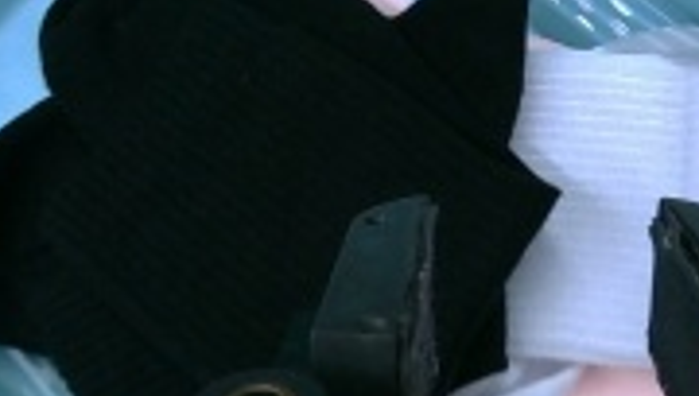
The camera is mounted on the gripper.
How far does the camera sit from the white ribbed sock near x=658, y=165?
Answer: approx. 17.7 cm
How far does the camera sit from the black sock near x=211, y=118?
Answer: approx. 20.2 cm
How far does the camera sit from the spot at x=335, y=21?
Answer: approx. 19.6 cm
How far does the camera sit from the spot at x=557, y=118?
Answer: approx. 18.7 cm
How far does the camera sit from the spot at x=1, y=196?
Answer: approx. 23.9 cm
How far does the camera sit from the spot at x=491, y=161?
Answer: approx. 17.0 cm
